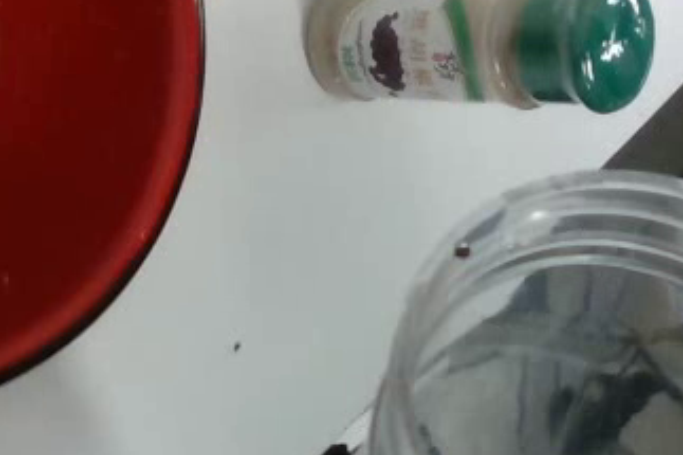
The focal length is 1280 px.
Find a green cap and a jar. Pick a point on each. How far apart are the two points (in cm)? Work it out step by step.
Green cap: pixel (584, 30), depth ≈ 33.1 cm
Jar: pixel (527, 39), depth ≈ 34.3 cm
Offset in the image plane ≈ 1.3 cm
Depth offset = 34.3 − 33.1 = 1.2 cm
Straight-line distance = √(offset in the image plane² + depth offset²) = √(1.3² + 1.2²) = 1.8 cm
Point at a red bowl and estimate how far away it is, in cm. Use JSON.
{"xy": [15, 240], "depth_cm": 29.7}
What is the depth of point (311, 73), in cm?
40.1
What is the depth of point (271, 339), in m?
0.407
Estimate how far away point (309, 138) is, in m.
0.404
